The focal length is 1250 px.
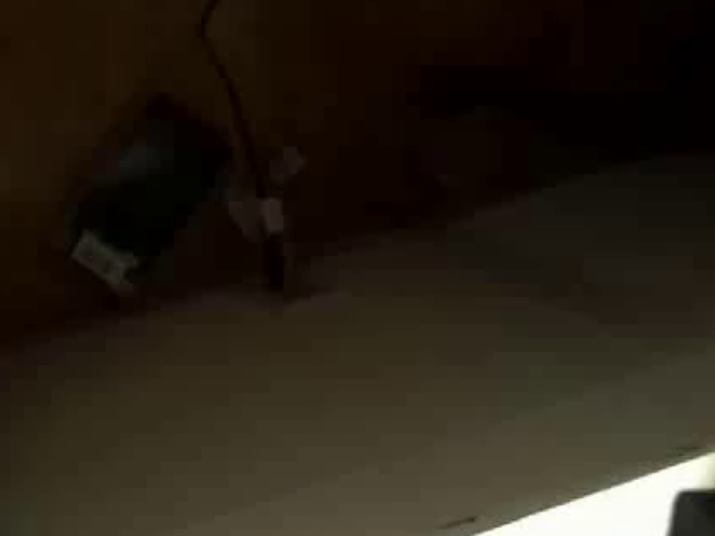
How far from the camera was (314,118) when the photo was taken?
1.324 m

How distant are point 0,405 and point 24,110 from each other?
0.309m

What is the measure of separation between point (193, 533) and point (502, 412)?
220 mm

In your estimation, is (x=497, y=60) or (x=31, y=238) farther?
(x=497, y=60)

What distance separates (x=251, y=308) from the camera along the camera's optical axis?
47.39 inches

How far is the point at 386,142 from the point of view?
1.359m

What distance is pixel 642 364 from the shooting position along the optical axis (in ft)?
2.849

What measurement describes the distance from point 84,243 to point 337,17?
34.0 cm

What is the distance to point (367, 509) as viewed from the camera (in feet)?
2.421

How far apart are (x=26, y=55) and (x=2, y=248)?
0.193 meters

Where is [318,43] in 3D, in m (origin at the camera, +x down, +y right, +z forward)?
(-0.226, -0.044, 1.310)

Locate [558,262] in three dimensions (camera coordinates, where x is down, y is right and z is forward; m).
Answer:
(-0.003, 0.166, 1.137)

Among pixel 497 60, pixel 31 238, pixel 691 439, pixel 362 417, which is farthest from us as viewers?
pixel 497 60

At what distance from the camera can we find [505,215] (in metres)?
1.313

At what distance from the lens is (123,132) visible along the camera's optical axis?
125.3 cm

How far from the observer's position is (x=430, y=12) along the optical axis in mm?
1352

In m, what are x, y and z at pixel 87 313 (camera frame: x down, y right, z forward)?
(0.045, -0.278, 1.280)

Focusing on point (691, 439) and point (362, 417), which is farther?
point (362, 417)

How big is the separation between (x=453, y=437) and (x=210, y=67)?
23.05 inches

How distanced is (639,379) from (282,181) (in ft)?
1.793

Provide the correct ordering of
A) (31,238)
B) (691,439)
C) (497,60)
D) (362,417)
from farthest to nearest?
(497,60) → (31,238) → (362,417) → (691,439)

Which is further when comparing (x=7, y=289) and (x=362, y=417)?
(x=7, y=289)

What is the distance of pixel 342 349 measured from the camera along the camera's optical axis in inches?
40.62
